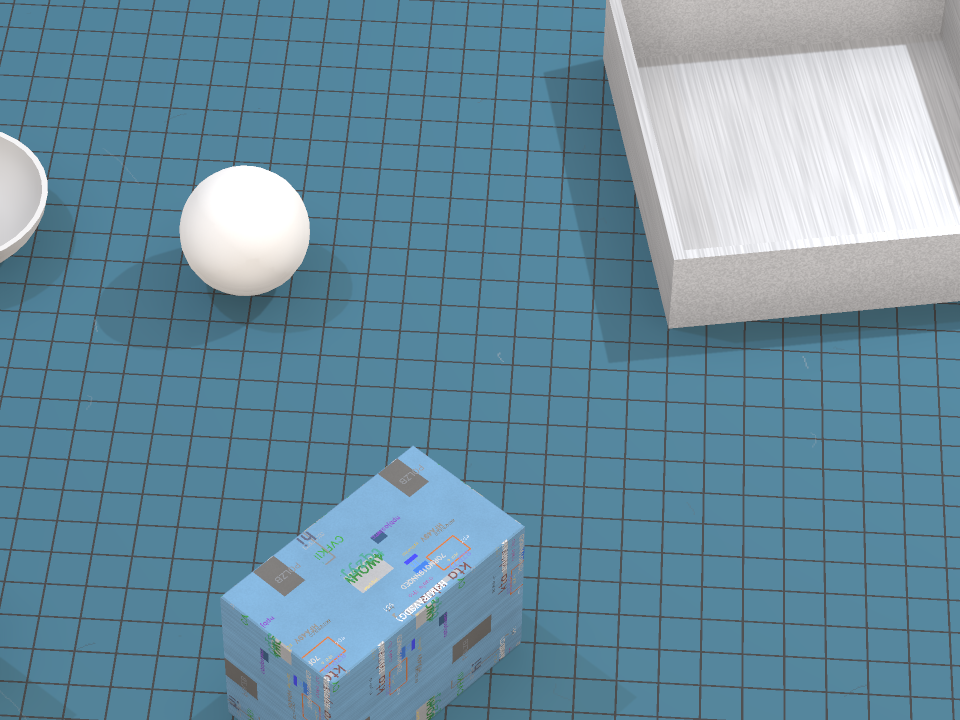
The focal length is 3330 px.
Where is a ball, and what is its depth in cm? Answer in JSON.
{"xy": [244, 230], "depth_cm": 167.5}
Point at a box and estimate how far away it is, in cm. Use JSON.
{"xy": [378, 604], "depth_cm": 147.7}
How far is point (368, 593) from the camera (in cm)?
148.1
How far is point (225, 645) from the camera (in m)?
1.505
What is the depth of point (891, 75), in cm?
183.8
